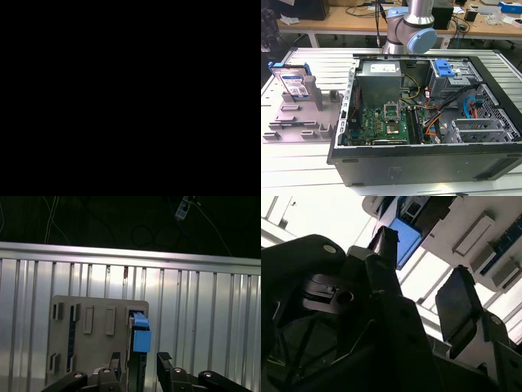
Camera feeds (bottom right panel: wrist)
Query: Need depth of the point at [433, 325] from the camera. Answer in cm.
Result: ~43 cm.
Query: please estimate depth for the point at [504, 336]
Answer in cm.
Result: ~11 cm.
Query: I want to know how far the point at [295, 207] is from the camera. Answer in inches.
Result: ~14 in.
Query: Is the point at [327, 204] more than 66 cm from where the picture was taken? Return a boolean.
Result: False
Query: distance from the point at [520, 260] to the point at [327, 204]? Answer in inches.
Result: ~10 in.
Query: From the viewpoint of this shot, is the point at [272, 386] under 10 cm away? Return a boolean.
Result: True
